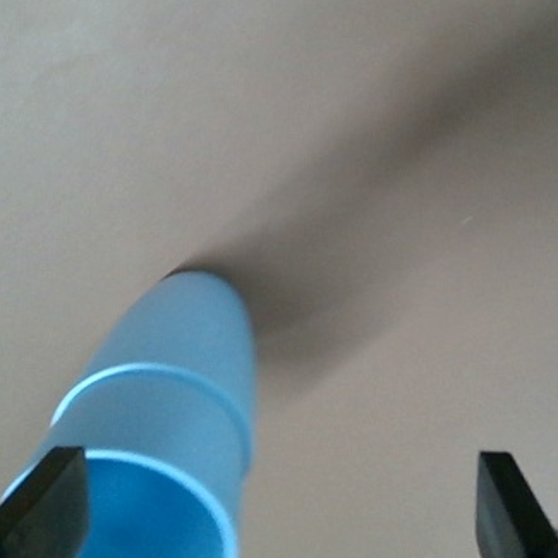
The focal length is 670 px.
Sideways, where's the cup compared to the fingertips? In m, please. left by 0.041 m
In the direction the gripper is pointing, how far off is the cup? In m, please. 0.034 m
